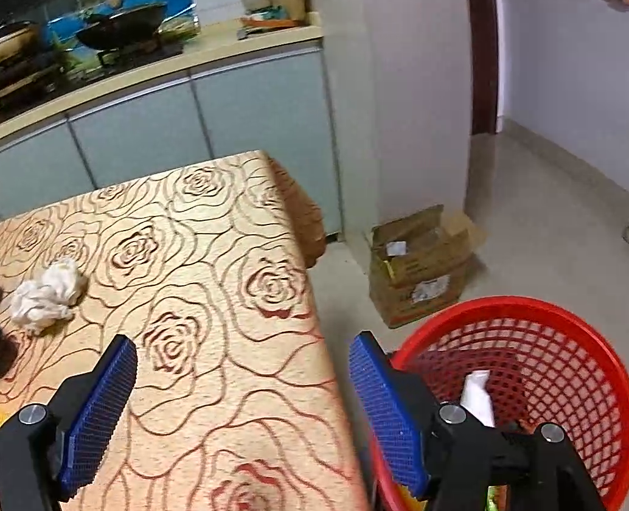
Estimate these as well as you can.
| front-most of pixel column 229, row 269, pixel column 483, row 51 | pixel column 229, row 269 |
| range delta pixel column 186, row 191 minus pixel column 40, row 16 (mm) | -488 |
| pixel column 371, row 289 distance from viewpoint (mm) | 1145 |
